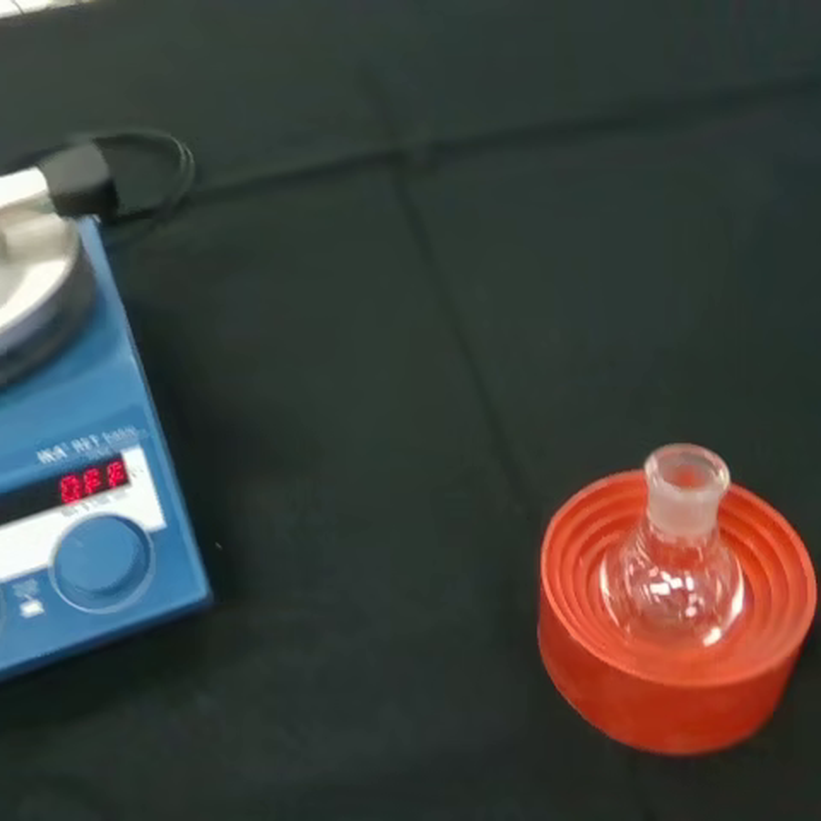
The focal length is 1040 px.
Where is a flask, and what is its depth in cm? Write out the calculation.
Pixel: (676, 575)
Opposite edges: (672, 445), (672, 645)
Span in pixels = 645 - 445 = 200 px
True span ~ 7.4 cm
Depth = focal length * true span / span in pixels = 1040 * 7.4 / 200 = 38.5 cm
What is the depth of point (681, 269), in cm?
57.2
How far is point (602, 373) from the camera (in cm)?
52.3
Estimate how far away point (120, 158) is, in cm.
71.5
